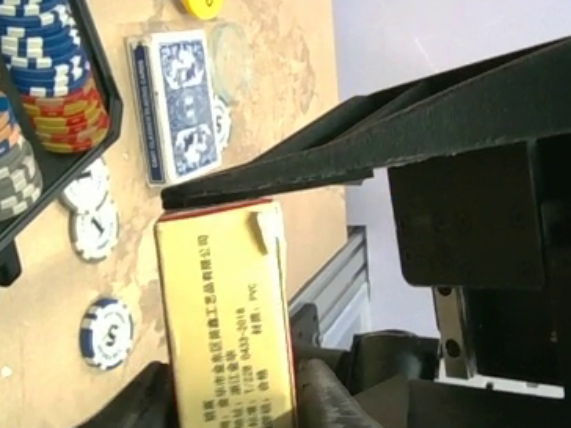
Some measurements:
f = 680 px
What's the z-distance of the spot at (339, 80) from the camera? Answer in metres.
0.766 metres
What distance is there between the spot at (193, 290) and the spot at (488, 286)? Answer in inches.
4.2 inches
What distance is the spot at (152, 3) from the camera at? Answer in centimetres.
42.6 centimetres
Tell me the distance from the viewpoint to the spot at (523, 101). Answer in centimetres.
14.6 centimetres
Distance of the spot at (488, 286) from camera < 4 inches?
Nope
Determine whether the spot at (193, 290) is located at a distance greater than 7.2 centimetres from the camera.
Yep
